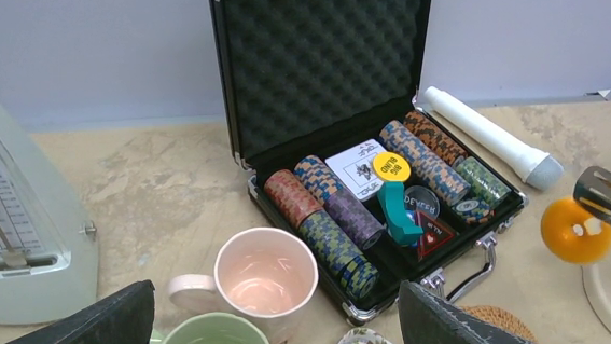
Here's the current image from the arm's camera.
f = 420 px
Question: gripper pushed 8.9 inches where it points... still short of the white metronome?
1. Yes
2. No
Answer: 2

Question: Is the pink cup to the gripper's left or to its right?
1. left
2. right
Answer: 1

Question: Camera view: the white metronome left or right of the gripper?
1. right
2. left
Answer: 2

